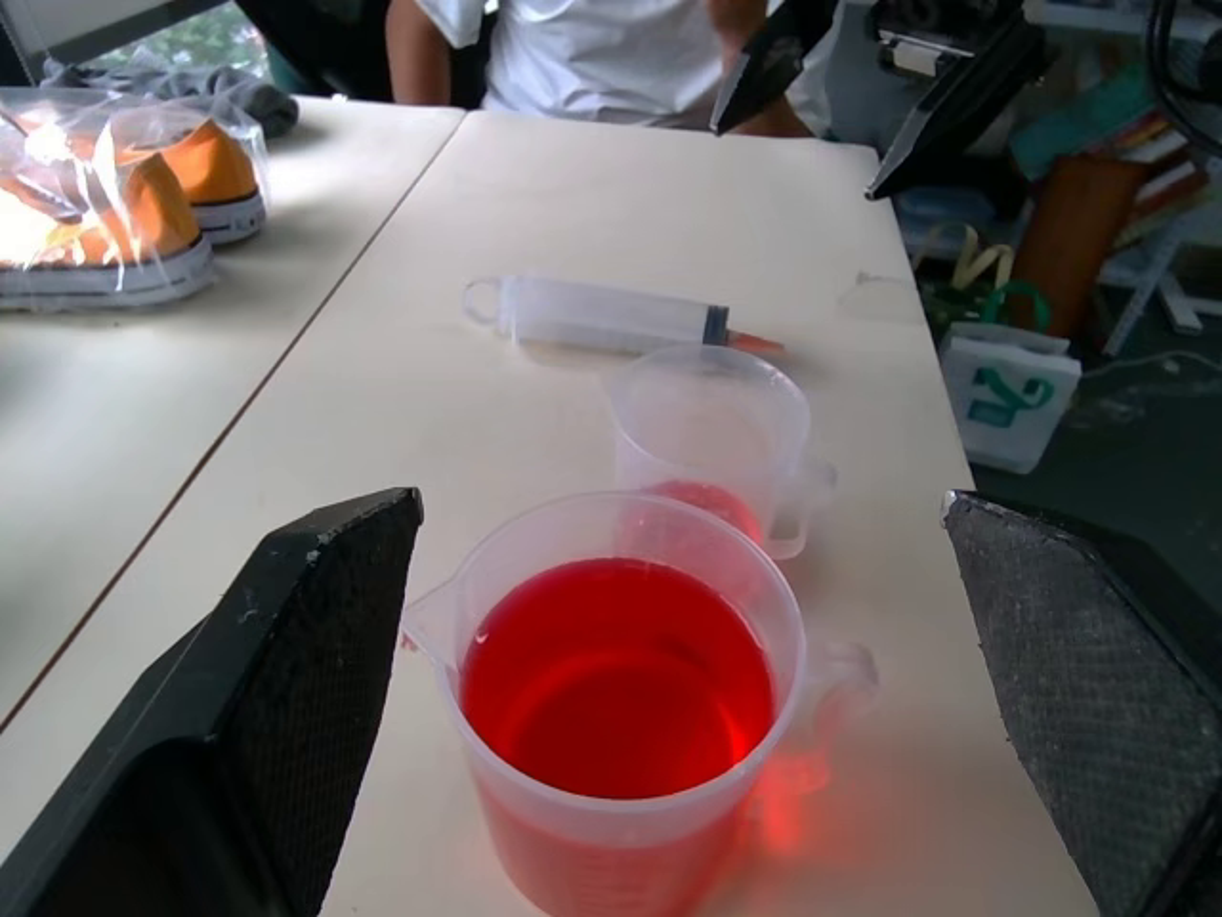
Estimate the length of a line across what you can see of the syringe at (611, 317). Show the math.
True size ~ 16.5 cm
Edges: (465, 304), (730, 329)
Size in the image = sqrt((730 - 465)**2 + (329 - 304)**2) = 266 px
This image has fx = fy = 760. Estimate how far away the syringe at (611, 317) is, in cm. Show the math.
Depth = focal length * true size / size in the image = 760 * 16.5 / 266 = 47.1 cm
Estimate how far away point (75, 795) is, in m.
0.06
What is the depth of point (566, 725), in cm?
24.2
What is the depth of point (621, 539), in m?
0.23
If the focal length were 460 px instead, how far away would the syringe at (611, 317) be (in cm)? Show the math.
Depth = focal length * true size / size in the image = 460 * 16.5 / 266 = 28.5 cm
